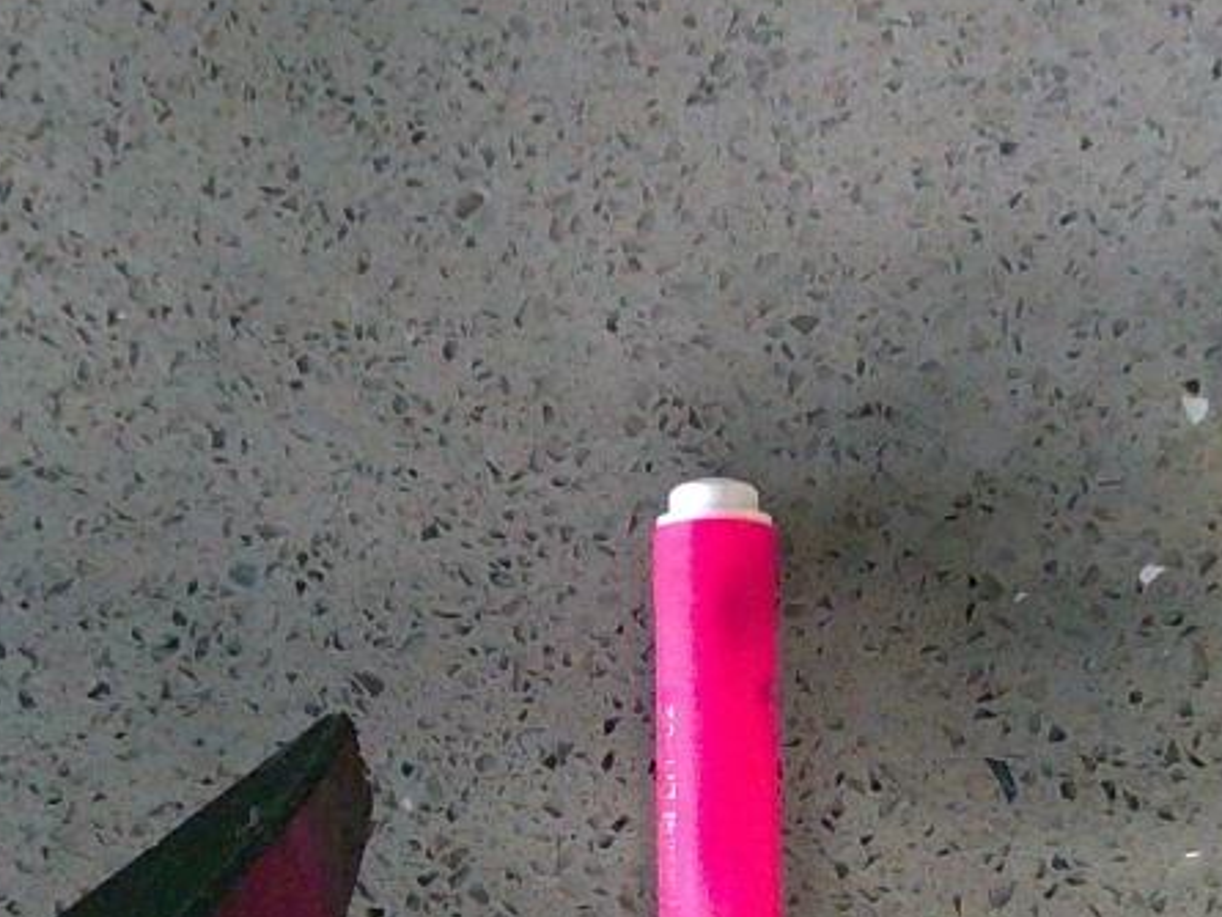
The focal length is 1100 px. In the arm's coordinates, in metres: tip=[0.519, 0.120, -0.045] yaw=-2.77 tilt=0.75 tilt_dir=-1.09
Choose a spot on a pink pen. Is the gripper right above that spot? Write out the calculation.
Pink pen: at (718, 803)
Going straight down, the gripper lands at: (796, 753)
Error right in the image: about -0.010 m
Error up in the image: about -0.006 m
Image right, in the arm's axes = (cos(yaw), sin(yaw)) = (cos(-2.77), sin(-2.77)) = (-0.932, -0.363)
Image up, in the arm's axes = (-sin(yaw), cos(yaw)) = (0.363, -0.932)
Move = error right * image right + error up * image up = -0.010 * (-0.932, -0.363) + (-0.006) * (0.363, -0.932) = (0.007, 0.009) m
Goal = tip + move = (0.519, 0.120) + (0.007, 0.009) = (0.526, 0.129) m
Distance to move = sqrt(0.007^2 + 0.009^2) = 0.011 m
Lined up (within 0.02 m)? 0.011 < 0.02, so yes
